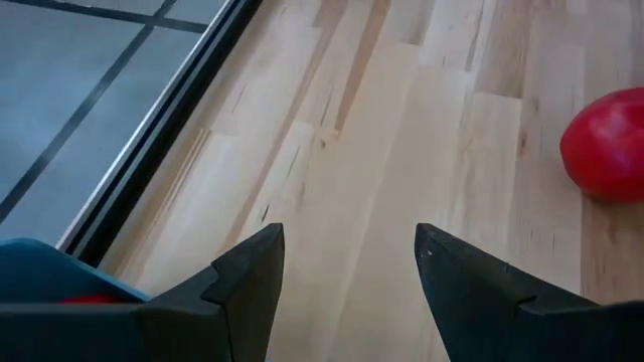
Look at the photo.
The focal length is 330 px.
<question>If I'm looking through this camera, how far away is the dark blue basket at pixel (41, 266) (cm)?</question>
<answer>18.4 centimetres</answer>
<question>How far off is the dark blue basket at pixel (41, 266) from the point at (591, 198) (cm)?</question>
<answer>34.8 centimetres</answer>
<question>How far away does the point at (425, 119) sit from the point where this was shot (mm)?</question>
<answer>267 millimetres</answer>
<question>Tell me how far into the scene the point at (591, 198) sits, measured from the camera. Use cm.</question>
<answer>22.1 centimetres</answer>
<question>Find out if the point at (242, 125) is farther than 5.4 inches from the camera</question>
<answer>yes</answer>
